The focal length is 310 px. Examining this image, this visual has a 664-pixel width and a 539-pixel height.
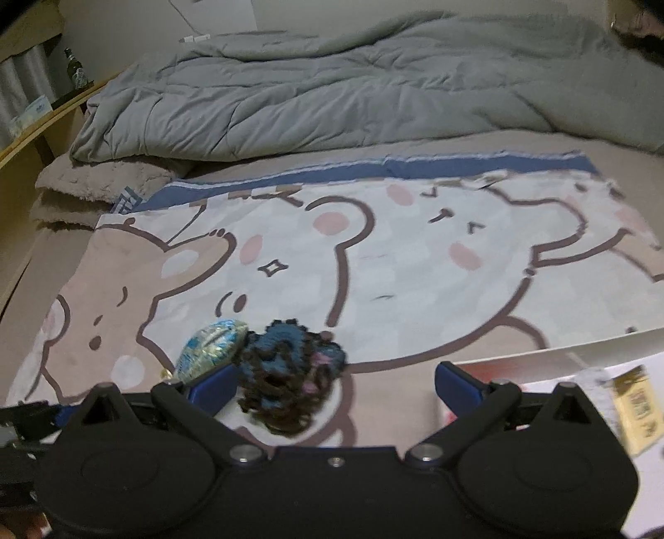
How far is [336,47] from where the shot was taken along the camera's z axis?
673mm

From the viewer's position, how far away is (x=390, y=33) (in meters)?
0.666

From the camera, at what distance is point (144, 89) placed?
0.499m

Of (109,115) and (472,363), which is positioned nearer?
(472,363)

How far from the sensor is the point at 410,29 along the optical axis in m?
0.646

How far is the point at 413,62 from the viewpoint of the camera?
594mm

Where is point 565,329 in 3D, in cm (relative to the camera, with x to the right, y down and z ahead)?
(22.3, 4.1, 24.3)

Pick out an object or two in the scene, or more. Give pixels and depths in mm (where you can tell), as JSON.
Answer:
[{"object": "wooden ledge", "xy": [50, 124]}, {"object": "fluffy beige blanket", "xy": [108, 187], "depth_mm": 512}, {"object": "dark bottle", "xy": [75, 71]}]

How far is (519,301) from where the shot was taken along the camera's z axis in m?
0.277

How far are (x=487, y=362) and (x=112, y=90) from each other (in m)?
0.978

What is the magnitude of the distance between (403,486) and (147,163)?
754mm

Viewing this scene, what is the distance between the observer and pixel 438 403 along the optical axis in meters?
0.230

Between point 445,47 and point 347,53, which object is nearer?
point 445,47

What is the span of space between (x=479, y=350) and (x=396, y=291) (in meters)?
0.103

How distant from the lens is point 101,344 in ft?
1.079

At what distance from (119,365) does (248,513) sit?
1.227ft

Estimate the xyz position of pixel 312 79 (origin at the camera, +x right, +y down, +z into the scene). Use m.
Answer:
(-0.058, -0.471, 0.581)
